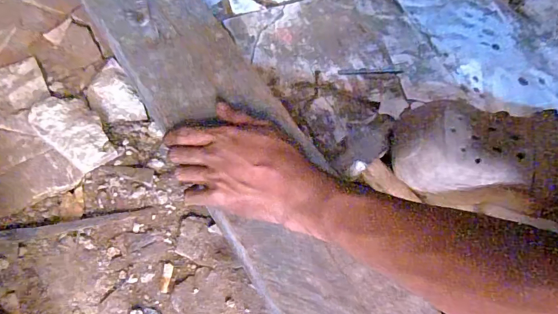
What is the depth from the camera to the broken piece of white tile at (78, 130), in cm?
45.7
